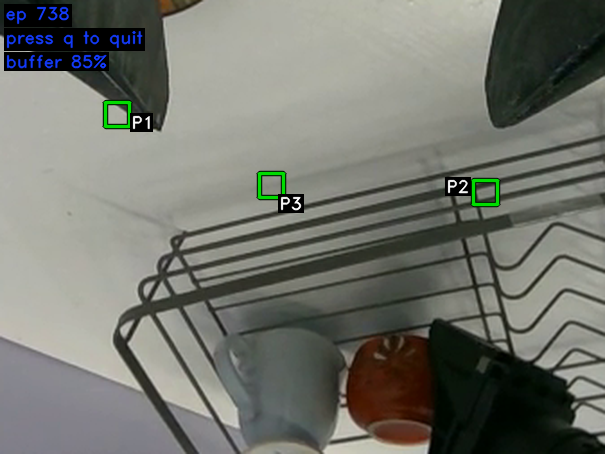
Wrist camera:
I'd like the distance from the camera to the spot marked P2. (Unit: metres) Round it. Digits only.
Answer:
0.48
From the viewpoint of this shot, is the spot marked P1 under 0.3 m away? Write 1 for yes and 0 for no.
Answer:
0
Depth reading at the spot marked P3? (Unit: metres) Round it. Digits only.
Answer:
0.48
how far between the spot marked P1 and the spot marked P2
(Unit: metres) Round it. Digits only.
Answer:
0.25
